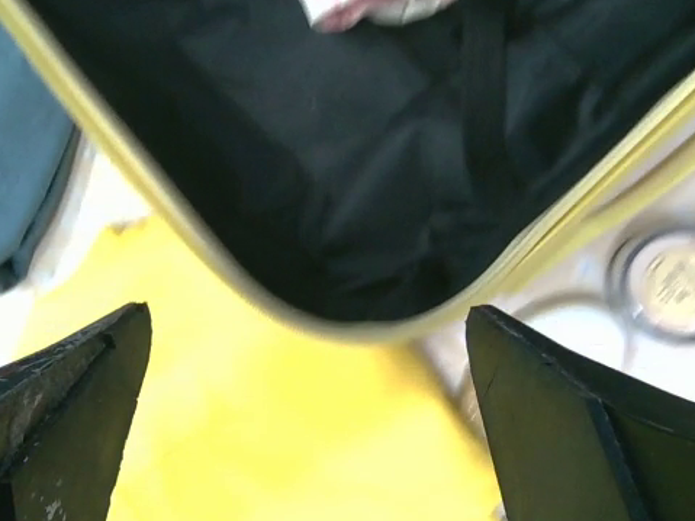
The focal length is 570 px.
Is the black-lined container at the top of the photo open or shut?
Open
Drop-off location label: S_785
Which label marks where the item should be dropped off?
S_785
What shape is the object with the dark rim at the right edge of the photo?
It is round, like a circular lid.
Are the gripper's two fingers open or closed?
Open
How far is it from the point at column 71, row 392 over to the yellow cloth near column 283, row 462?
10 inches.
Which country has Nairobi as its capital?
Nairobi is the capital of Kenya.
